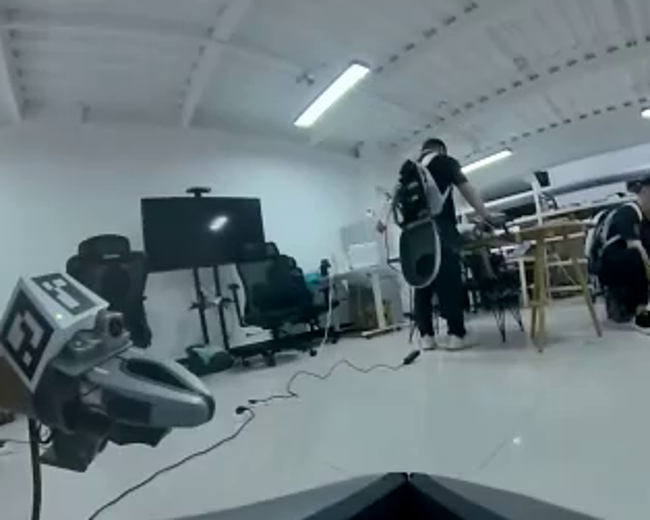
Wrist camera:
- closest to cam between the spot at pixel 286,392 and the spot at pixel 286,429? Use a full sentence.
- Weighing the spot at pixel 286,392 against the spot at pixel 286,429 for camera distance, the nearer is the spot at pixel 286,429.
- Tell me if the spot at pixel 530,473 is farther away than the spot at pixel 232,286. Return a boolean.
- false
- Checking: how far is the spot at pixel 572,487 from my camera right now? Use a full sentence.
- The range from the camera to the spot at pixel 572,487 is 37.2 cm.
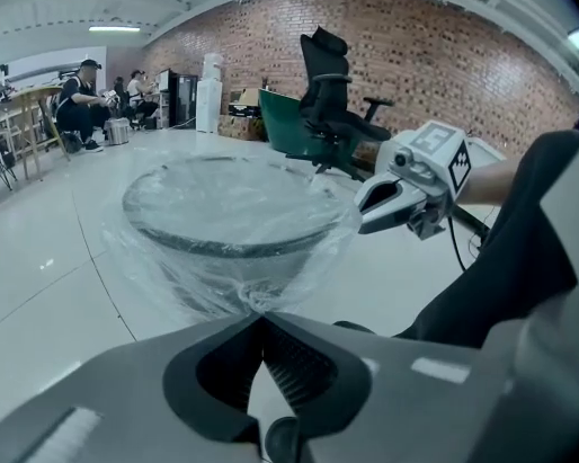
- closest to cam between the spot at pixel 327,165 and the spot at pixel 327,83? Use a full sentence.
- Weighing the spot at pixel 327,165 against the spot at pixel 327,83 for camera distance, the nearer is the spot at pixel 327,83.
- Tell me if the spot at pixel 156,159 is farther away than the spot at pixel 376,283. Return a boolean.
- true
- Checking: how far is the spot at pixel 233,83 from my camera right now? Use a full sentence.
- The range from the camera to the spot at pixel 233,83 is 210.3 cm.
